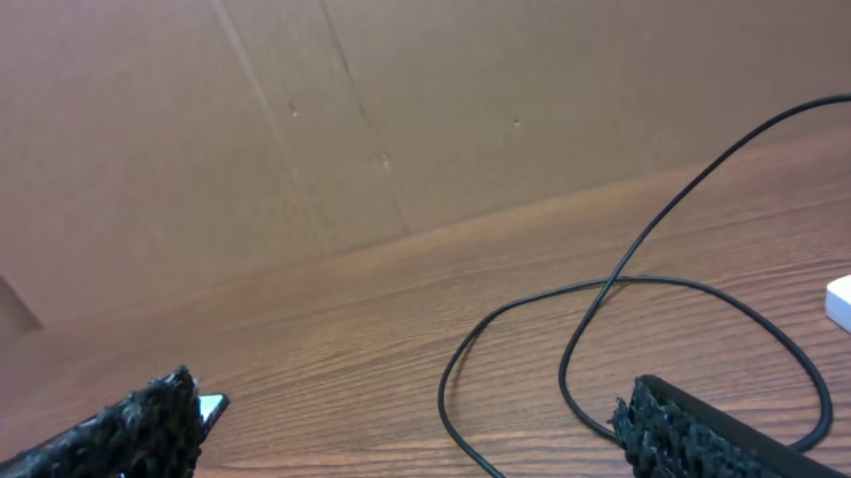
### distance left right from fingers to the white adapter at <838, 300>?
Right by 270 millimetres

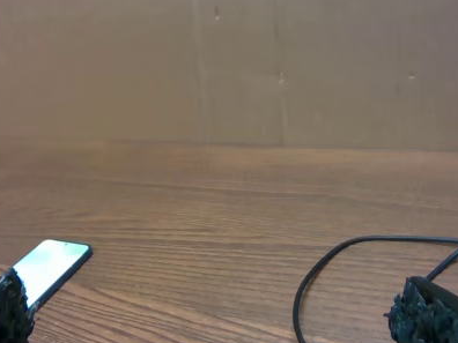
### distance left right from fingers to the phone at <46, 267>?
Left by 192 millimetres

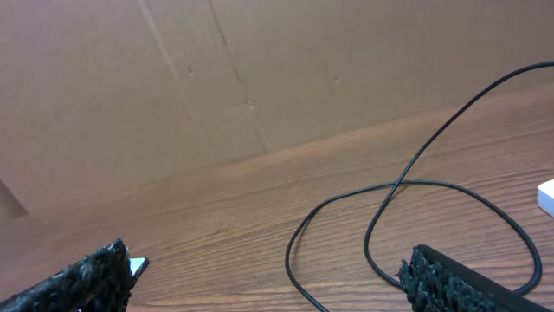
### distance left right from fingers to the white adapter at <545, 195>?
Right by 270 millimetres

